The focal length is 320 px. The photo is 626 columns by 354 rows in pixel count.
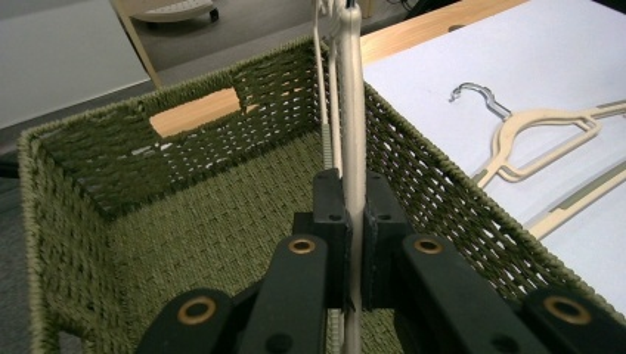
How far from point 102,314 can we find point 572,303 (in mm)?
272

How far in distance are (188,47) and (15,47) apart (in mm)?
699

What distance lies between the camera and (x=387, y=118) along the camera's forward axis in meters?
0.26

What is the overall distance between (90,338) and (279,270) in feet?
0.68

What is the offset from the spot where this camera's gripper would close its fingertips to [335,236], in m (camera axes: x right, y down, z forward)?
(-0.004, 0.008, -0.033)

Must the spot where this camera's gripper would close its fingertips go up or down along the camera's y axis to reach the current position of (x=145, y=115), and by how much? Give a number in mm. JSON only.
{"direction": "up", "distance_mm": 60}

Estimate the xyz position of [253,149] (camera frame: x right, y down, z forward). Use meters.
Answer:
(-0.070, -0.032, 0.372)

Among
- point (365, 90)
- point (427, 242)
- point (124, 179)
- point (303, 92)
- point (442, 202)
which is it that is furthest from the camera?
point (303, 92)

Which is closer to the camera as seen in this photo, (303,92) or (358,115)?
(358,115)

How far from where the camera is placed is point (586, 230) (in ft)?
1.04

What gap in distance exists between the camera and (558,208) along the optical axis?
1.084ft

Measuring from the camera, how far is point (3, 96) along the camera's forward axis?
3.621ft

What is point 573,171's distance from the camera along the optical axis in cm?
36.1

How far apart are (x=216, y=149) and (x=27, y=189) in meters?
0.16

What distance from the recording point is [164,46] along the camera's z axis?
1.62m

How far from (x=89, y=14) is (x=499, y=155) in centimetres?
131.7

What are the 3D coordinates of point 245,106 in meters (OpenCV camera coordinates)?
(-0.068, -0.071, 0.323)

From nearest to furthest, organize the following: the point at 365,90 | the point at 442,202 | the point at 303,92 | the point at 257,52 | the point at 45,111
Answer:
the point at 442,202
the point at 365,90
the point at 303,92
the point at 45,111
the point at 257,52

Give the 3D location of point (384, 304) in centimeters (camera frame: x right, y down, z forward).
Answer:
(1.8, 3.3, 8.3)

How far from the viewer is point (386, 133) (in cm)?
26.8

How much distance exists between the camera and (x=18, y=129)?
1202mm

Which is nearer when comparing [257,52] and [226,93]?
[226,93]

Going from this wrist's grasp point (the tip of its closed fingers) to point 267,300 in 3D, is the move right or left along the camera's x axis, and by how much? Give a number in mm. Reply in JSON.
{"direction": "left", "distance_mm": 18}

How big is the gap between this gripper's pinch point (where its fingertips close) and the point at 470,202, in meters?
0.14

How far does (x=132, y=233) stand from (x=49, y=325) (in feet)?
0.52

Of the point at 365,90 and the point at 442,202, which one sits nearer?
the point at 442,202

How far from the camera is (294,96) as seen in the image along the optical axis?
35.2cm
